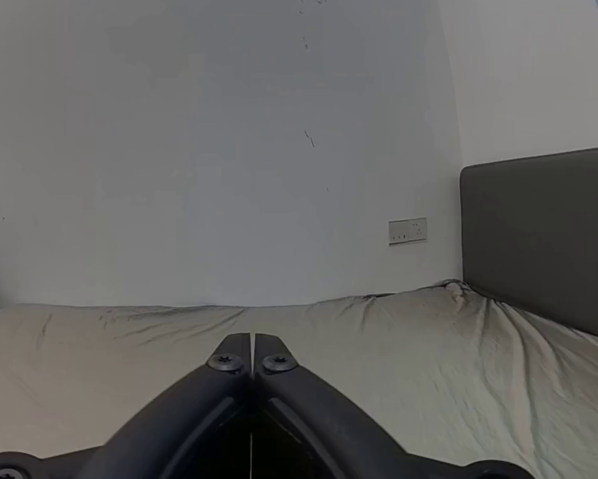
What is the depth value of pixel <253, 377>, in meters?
0.092 meters
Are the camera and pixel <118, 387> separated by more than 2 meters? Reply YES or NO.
NO
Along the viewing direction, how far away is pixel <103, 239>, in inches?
50.7 inches
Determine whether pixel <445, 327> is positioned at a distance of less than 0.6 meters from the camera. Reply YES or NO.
NO
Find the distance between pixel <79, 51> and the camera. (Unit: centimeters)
116.7 centimeters
